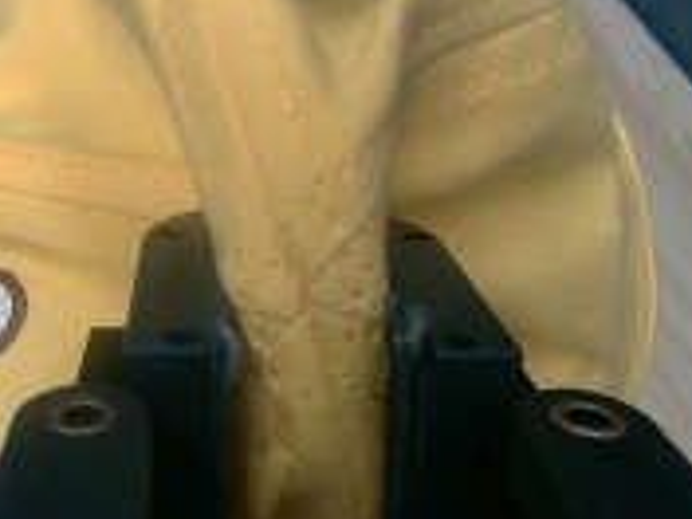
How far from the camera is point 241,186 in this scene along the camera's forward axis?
0.089 meters

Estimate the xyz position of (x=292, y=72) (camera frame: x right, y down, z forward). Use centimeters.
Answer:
(-0.6, -2.0, 9.1)

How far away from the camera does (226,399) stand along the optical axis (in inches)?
3.18

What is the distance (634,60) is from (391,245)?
439 millimetres

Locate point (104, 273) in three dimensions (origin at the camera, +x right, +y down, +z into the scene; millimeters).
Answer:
(-34, 2, 116)

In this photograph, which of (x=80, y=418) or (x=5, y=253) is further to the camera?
(x=5, y=253)

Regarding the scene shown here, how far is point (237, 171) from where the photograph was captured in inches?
3.53

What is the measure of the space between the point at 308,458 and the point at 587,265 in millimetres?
85

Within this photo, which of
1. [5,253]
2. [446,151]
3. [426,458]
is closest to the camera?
[426,458]

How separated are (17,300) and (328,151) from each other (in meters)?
0.050

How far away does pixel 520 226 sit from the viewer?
0.153 metres

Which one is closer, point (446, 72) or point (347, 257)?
point (347, 257)

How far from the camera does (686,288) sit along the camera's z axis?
448 millimetres

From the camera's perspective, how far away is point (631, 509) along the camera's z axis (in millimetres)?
65

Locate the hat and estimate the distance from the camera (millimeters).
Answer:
(308, 347), 89 millimeters

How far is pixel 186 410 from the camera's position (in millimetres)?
77

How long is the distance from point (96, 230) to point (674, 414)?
0.358 m

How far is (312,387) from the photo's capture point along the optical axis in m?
0.088
